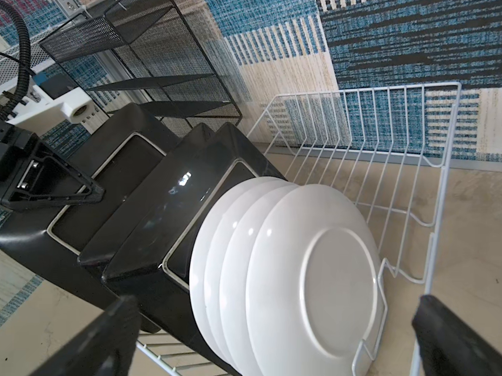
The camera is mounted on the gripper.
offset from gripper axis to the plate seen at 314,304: Right: 32mm and down: 144mm
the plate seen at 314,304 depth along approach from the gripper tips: 114mm
